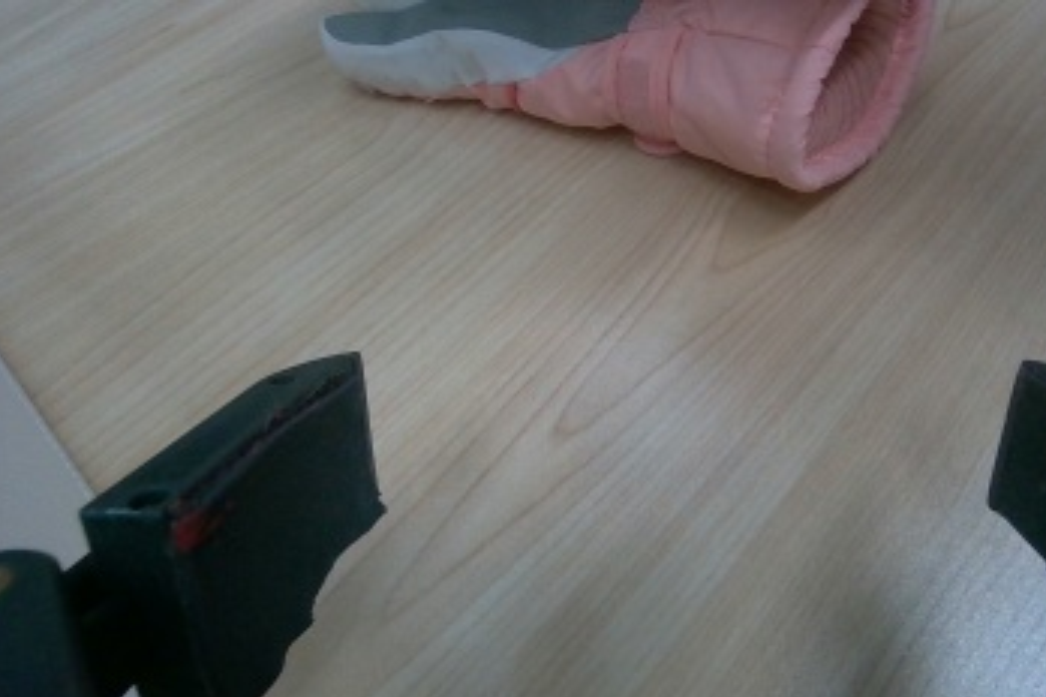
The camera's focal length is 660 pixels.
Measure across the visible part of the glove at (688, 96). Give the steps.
Actual size ≈ 15.5 cm
Edges: (419, 96), (903, 96)
Size in the image = 903 − 419 = 484 px
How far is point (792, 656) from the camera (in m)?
0.12
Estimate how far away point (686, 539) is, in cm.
13.0
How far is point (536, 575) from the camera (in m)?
0.13
